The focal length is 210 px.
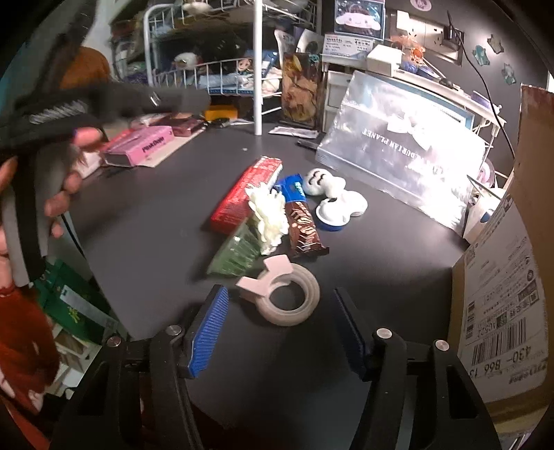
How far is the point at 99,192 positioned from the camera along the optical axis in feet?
0.748

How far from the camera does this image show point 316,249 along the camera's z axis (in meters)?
0.153

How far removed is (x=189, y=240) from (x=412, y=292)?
18.9 cm

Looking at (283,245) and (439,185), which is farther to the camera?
(439,185)

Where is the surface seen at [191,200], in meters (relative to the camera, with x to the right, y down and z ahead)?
(-0.089, -0.038, 0.210)

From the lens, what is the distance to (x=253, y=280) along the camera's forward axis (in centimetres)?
13.3

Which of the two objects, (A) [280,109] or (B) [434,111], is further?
(A) [280,109]

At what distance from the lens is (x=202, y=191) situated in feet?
0.721

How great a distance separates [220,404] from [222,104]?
0.505 meters

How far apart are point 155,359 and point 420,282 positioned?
0.185 meters

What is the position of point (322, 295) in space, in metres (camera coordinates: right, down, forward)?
(0.032, 0.041, 0.140)

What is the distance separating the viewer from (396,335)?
2.70 inches

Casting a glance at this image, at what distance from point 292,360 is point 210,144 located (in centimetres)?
32.2

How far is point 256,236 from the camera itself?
0.493 ft

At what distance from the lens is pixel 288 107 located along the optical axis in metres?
0.363

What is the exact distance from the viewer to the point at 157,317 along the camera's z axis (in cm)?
12.1

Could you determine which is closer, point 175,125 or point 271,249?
point 271,249

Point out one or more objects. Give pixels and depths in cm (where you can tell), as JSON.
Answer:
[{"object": "blue packet", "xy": [293, 187], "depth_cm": 20.4}, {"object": "white plush", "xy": [320, 182], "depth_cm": 20.6}, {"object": "cardboard box", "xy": [501, 305]}, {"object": "brown snack bar", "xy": [305, 230], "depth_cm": 16.3}, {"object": "long red box", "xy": [242, 193]}, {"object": "clear plastic bag", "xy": [398, 145]}]
